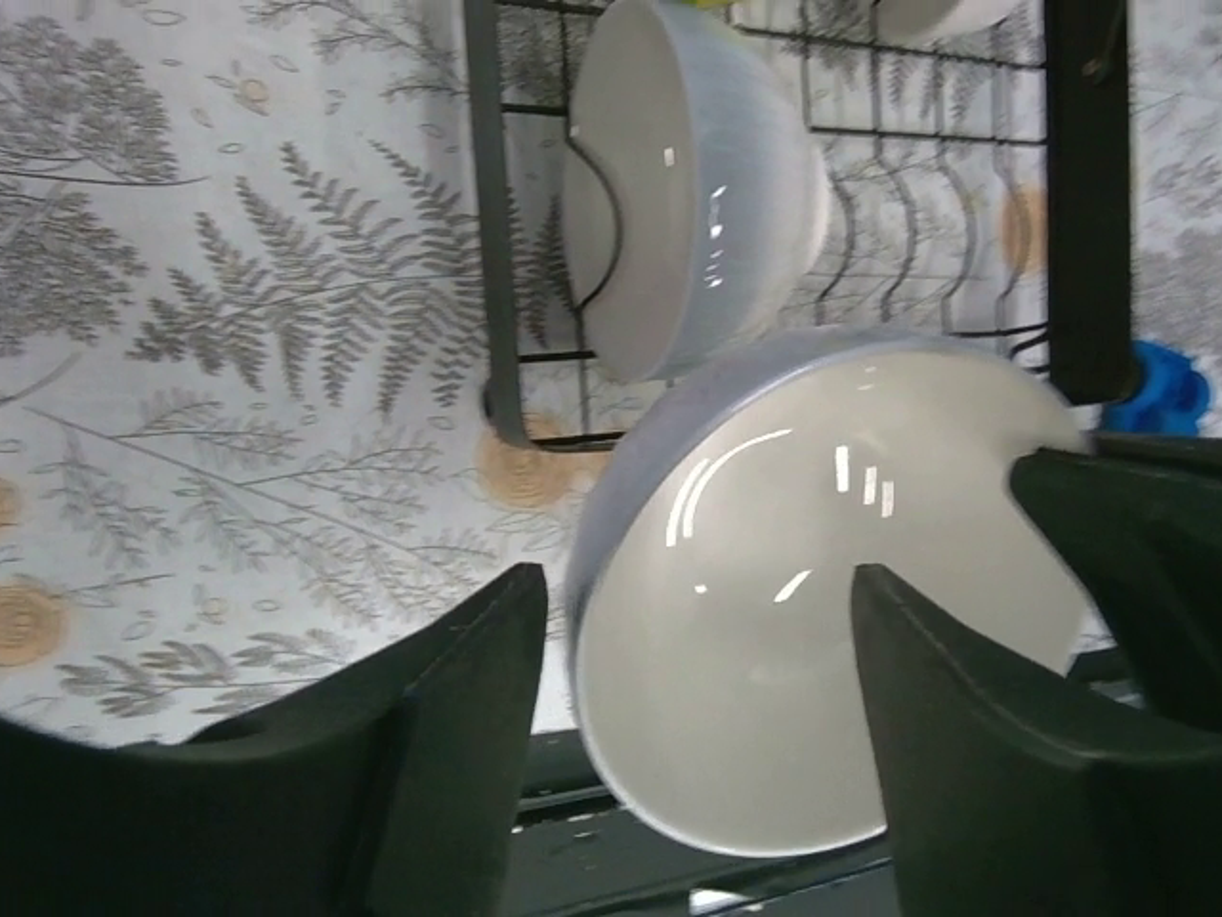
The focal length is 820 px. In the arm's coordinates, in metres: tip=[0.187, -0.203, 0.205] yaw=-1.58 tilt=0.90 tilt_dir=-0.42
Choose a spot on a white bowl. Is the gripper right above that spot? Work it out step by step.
White bowl: pixel (686, 123)
Going straight down, the gripper lands at: (641, 545)
Offset right in the image ≈ 0.029 m
Offset up in the image ≈ 0.104 m
Image right, in the arm's axes = (cos(yaw), sin(yaw)) = (cos(-1.58), sin(-1.58)) = (-0.009, -1.000)
Image up, in the arm's axes = (-sin(yaw), cos(yaw)) = (1.000, -0.009)
Move = offset right × image right + offset up × image up = 0.029 × (-0.009, -1.000) + 0.104 × (1.000, -0.009) = (0.104, -0.030) m
Goal = tip + move = (0.187, -0.203) + (0.104, -0.030) = (0.291, -0.233) m
Distance to move = √(0.104² + (-0.030)²) = 0.108 m
Lined up (within 0.02 m)? 0.108 ≥ 0.02, so no
